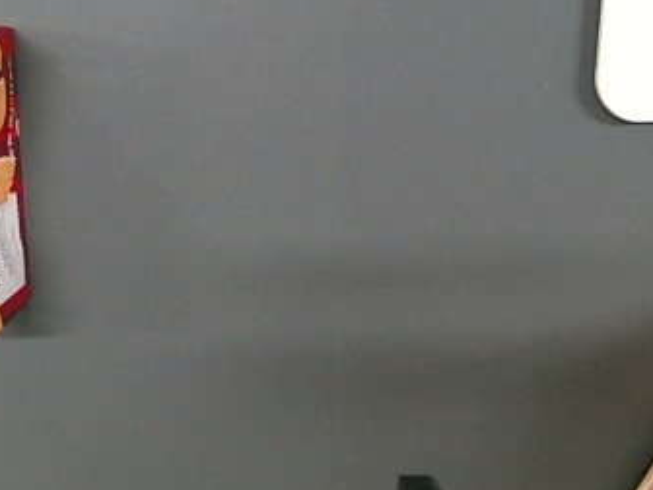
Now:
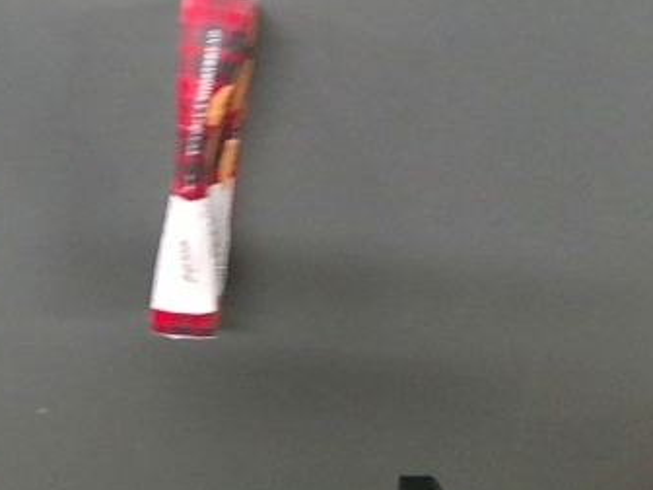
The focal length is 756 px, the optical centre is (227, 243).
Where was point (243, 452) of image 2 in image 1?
[79, 451]
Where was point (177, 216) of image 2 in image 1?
out of view
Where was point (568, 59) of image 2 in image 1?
[314, 42]
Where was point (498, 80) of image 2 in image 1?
[251, 70]
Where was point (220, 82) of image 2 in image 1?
out of view
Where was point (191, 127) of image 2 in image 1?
out of view
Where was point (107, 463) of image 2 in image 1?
out of view
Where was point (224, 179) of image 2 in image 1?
out of view
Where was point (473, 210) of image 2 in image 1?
[252, 196]
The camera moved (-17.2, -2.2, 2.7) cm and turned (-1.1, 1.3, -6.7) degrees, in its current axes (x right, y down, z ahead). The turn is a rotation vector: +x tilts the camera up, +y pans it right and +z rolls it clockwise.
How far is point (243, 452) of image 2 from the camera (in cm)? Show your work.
Same point in image 1: (79, 451)
Lens distortion: small
Without the rotation = (79, 451) rotated by (1.1, -1.3, 6.7) degrees = (39, 417)
Shift in x = 39 - 243 = -204 px
Pixels from centre = 39 - 227 = -188 px
Depth = (focal length * move right - pixels from centre * move ahead) / shift = (756 * (-17.2) - (-188) * 2.7) / (-204) = (-13003.2 - (-507.6)) / (-204) = -12495.6 / (-204) = 61.3 cm
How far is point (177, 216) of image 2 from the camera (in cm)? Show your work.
Same point in image 1: out of view, so can't triangulate
Depth by eye: about 45.1 cm
